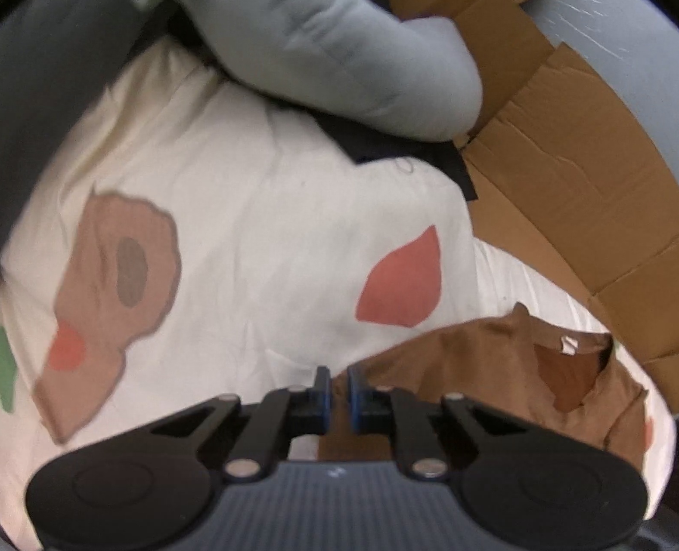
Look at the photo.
Pixel (x=192, y=269) is at a depth of 5.8 in.
The range from the camera to pixel (x=516, y=349) is 9.2 in.
For pixel (x=146, y=295) versus pixel (x=527, y=168), the deeper object is pixel (x=527, y=168).
